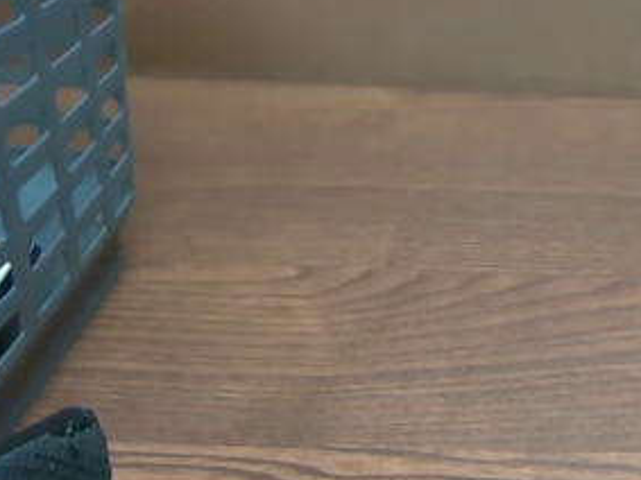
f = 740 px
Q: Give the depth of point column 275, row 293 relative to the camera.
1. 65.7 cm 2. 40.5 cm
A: 2
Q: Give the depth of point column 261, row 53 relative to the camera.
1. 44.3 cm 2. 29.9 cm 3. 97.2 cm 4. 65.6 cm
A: 4
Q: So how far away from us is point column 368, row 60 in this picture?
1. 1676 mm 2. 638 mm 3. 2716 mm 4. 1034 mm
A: 2
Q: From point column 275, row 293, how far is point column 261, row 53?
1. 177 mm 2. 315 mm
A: 2
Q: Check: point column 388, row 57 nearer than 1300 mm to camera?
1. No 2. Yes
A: 2
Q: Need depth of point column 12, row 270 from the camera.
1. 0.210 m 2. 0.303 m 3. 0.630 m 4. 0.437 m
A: 2
